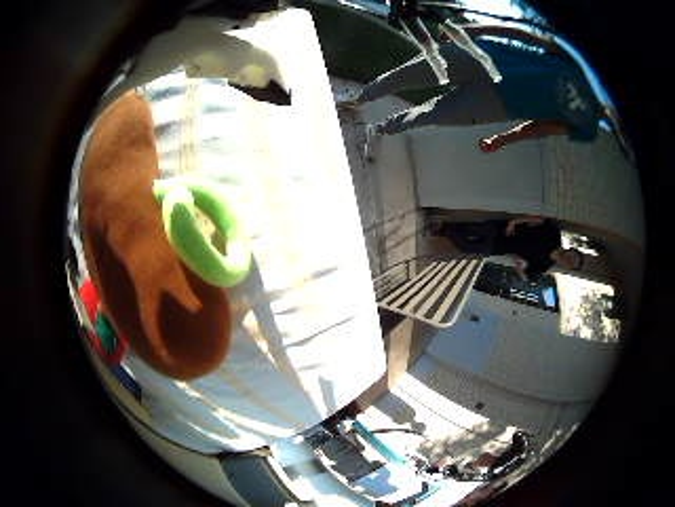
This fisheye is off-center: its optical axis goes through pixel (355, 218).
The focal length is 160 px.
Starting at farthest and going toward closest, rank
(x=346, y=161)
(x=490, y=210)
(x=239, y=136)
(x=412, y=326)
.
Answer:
(x=412, y=326)
(x=490, y=210)
(x=346, y=161)
(x=239, y=136)

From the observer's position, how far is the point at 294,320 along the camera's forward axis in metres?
0.151

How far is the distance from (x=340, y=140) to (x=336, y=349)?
267 mm

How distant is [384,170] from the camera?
1235mm

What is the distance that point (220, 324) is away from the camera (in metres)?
0.077

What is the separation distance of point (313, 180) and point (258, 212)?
6.0 cm

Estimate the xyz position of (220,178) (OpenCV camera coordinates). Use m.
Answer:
(-0.106, -0.045, 0.100)

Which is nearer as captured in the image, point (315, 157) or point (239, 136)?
point (239, 136)

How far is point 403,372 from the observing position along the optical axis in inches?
88.29

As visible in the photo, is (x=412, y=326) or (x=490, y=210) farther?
(x=412, y=326)

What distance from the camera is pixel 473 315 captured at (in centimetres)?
281.9

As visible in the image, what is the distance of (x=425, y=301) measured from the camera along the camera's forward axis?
384mm

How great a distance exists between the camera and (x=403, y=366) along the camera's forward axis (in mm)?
2158

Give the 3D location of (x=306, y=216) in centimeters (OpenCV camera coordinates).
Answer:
(-4.4, -1.7, 15.1)

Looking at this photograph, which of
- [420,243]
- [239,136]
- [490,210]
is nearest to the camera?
[239,136]

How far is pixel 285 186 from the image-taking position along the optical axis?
0.135m

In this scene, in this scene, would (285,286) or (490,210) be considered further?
(490,210)

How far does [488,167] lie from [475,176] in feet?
0.434

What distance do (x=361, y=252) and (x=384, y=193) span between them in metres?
1.154

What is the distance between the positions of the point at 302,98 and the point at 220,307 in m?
0.200

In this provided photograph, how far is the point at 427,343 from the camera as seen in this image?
256.7 cm

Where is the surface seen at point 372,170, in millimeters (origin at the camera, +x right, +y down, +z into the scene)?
(154, -490, 1156)

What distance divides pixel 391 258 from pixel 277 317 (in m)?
1.350
